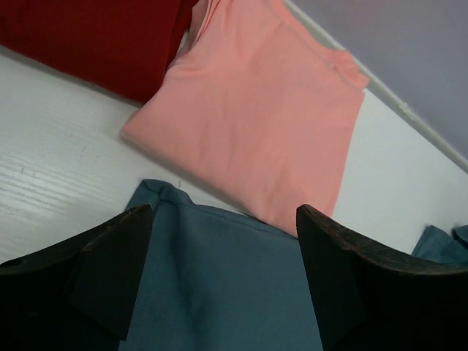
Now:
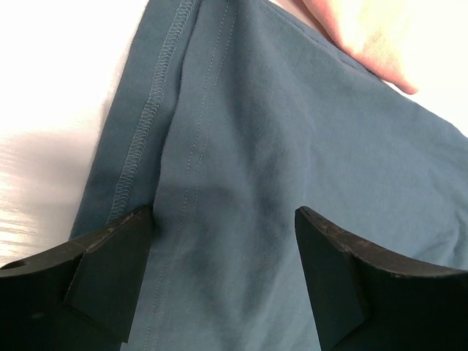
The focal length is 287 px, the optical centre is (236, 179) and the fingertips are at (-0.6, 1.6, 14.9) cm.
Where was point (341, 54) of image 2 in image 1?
[259, 224]
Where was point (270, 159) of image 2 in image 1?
[201, 308]
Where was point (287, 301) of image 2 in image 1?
out of view
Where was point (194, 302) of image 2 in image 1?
out of view
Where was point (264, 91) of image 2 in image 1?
[195, 262]
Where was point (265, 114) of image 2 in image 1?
[196, 277]
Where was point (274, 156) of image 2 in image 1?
[204, 306]
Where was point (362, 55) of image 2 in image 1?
[273, 224]
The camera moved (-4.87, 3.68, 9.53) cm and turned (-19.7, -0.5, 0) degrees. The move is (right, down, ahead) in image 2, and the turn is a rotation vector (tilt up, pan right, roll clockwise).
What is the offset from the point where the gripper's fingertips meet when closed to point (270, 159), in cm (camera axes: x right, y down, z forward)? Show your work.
Match in image 1: (201, 308)
Lens distortion: small
Without the rotation = (201, 308) rotated by (19.7, 0.5, 0) degrees = (206, 202)
Parallax in x = 206 - 270 = -64 px
Pixels from centre = 206 - 236 = -30 px
Depth = (focal length · move right - pixels from centre · move ahead) / parallax = (287 · (-4.87) - (-30) · 9.53) / (-64) = (-1397.69 - (-285.9)) / (-64) = -1111.79 / (-64) = 17.4 cm
Right of the camera = (x - centre x) · depth / focal length = (270 - 236) · 17.4 / 287 = 2.1 cm
Down from the camera = (y - centre y) · depth / focal length = (159 - 179) · 17.4 / 287 = -1.2 cm
Offset = (right, down, depth) - fingertips = (2.1, -1.2, 17.4) - (-0.6, 1.6, 14.9) = (2.7, -2.8, 2.5) cm
Would the fingertips close on that exact spot? no
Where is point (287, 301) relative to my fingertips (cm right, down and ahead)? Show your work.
Match in image 1: out of view, so can't triangulate
Depth by eye ≈ 20.1 cm
Right of the camera = (x - centre x) · depth / focal length = (287 - 236) · 20.1 / 287 = 3.6 cm
Down from the camera = (y - centre y) · depth / focal length = (301 - 179) · 20.1 / 287 = 8.5 cm
Offset = (right, down, depth) - fingertips = (3.6, 8.5, 20.1) - (-0.6, 1.6, 14.9) = (4.2, 6.9, 5.2) cm
Would the fingertips close on that exact spot? no
